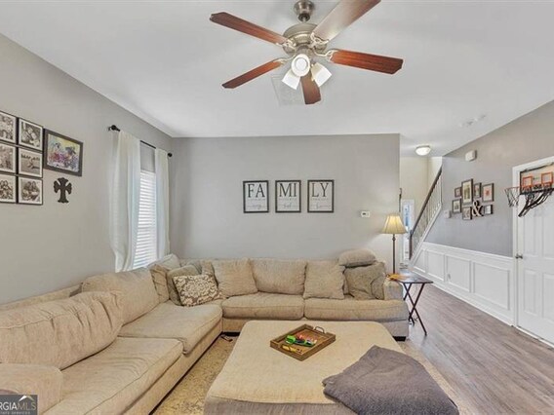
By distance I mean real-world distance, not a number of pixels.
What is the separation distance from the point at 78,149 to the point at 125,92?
2.40 ft

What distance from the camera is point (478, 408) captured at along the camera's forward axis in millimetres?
2051

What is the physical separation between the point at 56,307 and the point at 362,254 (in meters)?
3.10

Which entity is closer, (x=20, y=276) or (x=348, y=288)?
(x=20, y=276)

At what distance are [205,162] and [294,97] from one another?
7.37ft

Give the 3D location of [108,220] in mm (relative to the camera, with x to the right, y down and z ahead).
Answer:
(-1783, 140, 3132)

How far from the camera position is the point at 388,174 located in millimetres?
4256

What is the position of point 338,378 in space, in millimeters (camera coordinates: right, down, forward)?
(368, 1009, 1675)

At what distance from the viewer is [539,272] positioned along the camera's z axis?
3185 mm

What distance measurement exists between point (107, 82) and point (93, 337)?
2.21 m

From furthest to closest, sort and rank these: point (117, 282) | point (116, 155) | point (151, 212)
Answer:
point (151, 212) → point (116, 155) → point (117, 282)

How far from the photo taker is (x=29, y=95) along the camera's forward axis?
2.28m

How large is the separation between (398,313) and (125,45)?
3.59m

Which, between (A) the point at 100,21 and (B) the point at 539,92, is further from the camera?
(B) the point at 539,92

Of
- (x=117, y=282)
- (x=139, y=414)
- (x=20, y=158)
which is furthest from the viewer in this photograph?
(x=117, y=282)

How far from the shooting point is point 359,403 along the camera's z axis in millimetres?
1513

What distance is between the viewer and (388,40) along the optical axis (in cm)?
199

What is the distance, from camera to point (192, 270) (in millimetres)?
3723

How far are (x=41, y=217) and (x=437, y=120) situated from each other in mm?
4308

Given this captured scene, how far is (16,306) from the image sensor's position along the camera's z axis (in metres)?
2.05

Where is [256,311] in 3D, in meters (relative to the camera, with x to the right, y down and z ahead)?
(-0.23, 1.19, 3.31)

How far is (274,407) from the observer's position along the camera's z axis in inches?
61.8

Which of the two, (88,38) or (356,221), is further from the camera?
(356,221)
